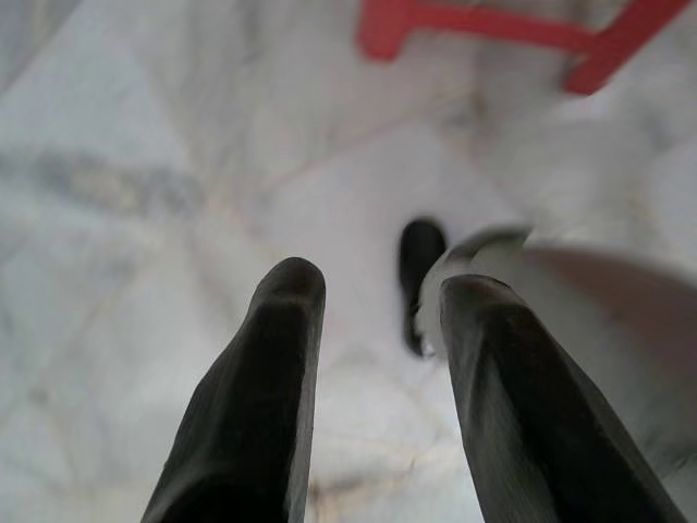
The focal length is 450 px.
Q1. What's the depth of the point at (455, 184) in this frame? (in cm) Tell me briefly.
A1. In camera coordinates, the point at (455, 184) has a depth of 64.4 cm.

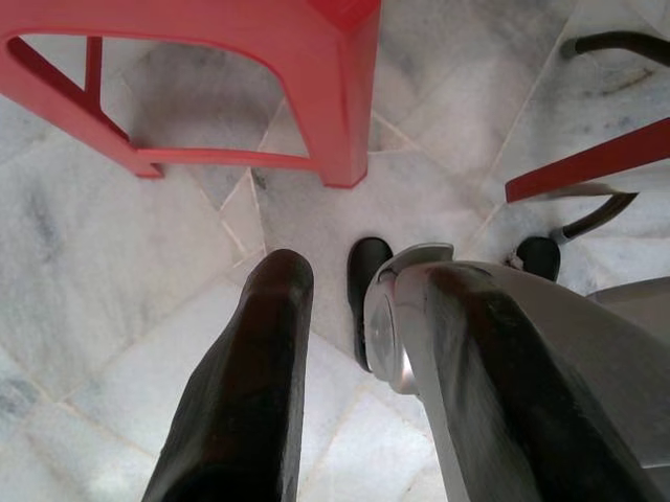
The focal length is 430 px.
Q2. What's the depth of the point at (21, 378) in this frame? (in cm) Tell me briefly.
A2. In camera coordinates, the point at (21, 378) has a depth of 63.4 cm.

